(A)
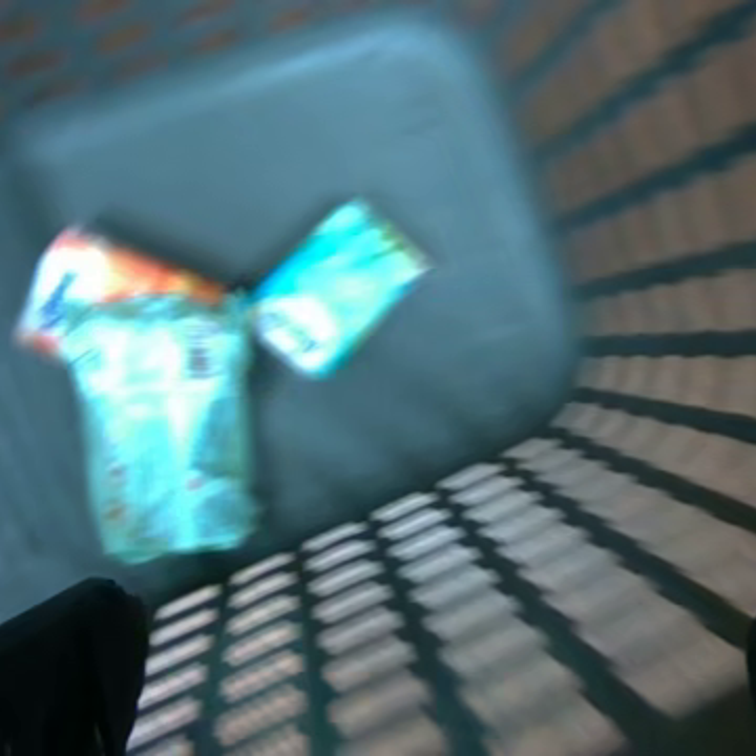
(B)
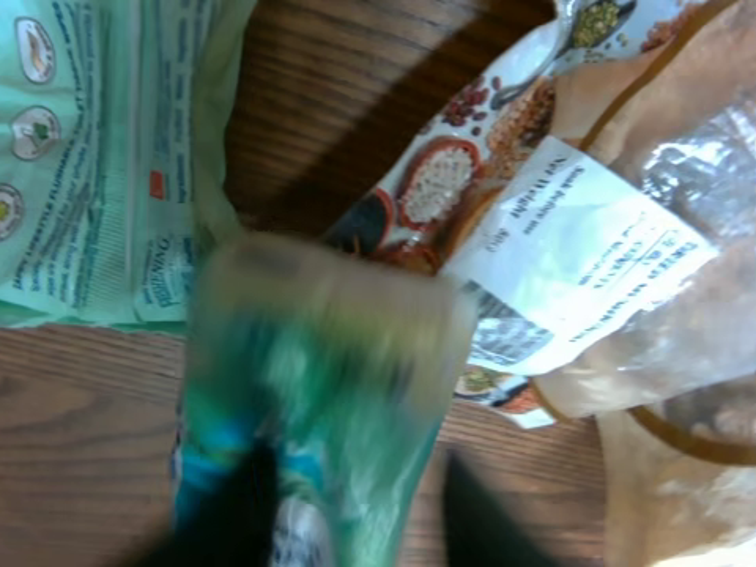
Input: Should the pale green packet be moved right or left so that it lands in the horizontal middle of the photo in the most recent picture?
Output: right
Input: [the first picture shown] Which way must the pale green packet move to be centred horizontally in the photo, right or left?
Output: right
